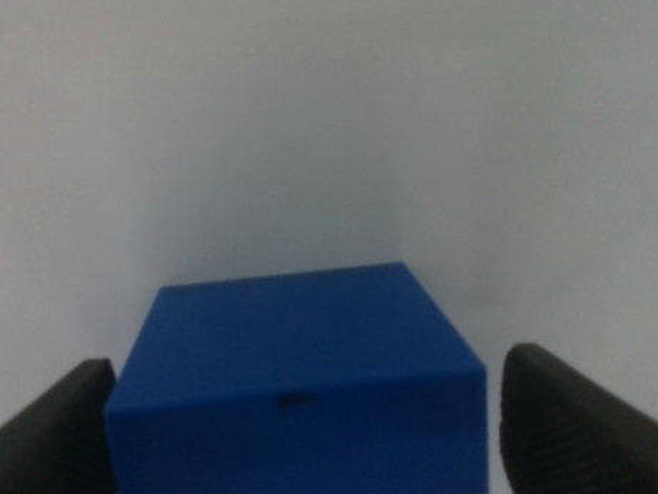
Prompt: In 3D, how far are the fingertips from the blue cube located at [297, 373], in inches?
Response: 1.0

